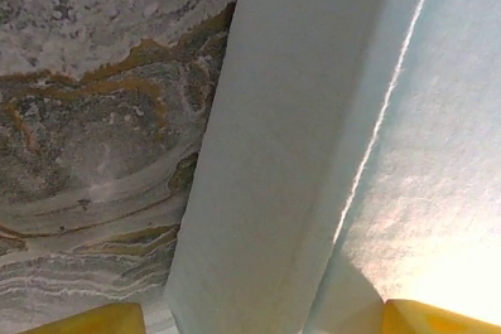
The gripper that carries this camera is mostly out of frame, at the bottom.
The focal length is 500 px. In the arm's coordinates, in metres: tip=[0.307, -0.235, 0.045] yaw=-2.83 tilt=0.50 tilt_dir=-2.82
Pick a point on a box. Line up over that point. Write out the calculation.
Box: pixel (449, 131)
Going straight down, the gripper lands at: (260, 329)
Gap right in the picture ~ 0.029 m
Gap up in the picture ~ 0.039 m
Picture right, in the arm's axes = (cos(yaw), sin(yaw)) = (cos(-2.83), sin(-2.83)) = (-0.952, -0.307)
Picture up, in the arm's axes = (-sin(yaw), cos(yaw)) = (0.307, -0.952)
Move = gap right * picture right + gap up * picture up = 0.029 * (-0.952, -0.307) + 0.039 * (0.307, -0.952) = (-0.016, -0.046) m
Goal = tip + move = (0.307, -0.235) + (-0.016, -0.046) = (0.291, -0.281) m
Length of the move = sqrt((-0.016)**2 + (-0.046)**2) = 0.049 m
Lined up before the move (within 0.02 m)? 0.049 >= 0.02, so no
